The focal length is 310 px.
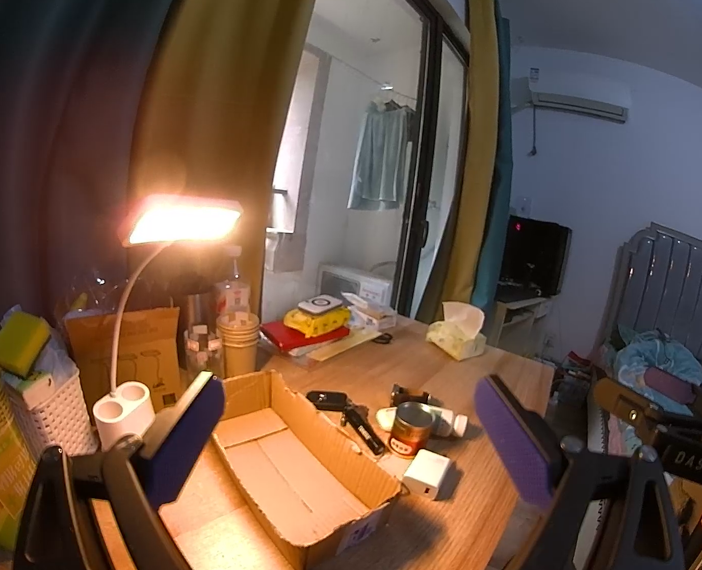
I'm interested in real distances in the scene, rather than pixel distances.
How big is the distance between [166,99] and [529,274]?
6.555 feet

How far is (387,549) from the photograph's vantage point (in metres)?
0.228

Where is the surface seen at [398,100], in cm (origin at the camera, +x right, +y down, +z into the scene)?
(33.9, -129.2, 189.9)

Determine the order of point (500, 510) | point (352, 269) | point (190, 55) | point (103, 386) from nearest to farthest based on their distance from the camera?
point (500, 510), point (103, 386), point (190, 55), point (352, 269)

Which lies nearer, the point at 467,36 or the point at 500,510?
the point at 500,510

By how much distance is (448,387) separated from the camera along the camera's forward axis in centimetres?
56.0

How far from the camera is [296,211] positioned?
242.7 centimetres

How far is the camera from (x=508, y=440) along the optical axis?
78 millimetres

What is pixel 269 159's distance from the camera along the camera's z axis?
1.743ft

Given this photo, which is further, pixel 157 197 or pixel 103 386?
pixel 103 386

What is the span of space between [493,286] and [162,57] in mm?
1316

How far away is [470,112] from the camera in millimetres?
1211

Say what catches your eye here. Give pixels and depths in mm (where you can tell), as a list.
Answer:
- white basket (56, 416)
- lit white desk lamp (122, 413): 262 mm
- car key (327, 399): 469 mm
- red-gold can (411, 430): 360 mm
- white pill bottle (443, 421): 406 mm
- white charger block (428, 473): 314 mm

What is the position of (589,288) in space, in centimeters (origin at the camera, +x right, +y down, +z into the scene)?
(170.5, 1.7, 175.5)

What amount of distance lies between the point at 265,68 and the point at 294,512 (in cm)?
68.5

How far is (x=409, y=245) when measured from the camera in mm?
1353

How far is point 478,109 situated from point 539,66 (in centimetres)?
130.6

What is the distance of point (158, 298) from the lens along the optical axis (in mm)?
365
